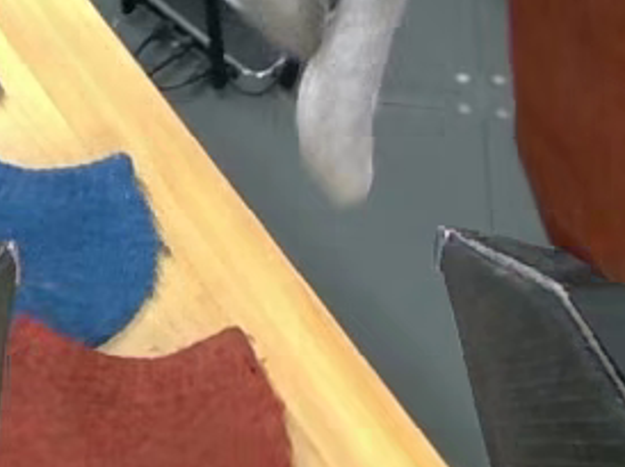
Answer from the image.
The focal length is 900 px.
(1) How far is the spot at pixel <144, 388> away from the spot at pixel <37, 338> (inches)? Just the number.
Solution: 1.4
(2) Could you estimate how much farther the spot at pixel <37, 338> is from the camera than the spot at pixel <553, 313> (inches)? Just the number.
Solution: 6.6
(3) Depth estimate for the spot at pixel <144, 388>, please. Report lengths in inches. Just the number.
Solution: 10.1
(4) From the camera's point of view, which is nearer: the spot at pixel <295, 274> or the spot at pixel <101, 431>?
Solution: spot at pixel <101, 431>
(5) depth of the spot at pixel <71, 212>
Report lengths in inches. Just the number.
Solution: 10.8
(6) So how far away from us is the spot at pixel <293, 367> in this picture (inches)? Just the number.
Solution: 11.1
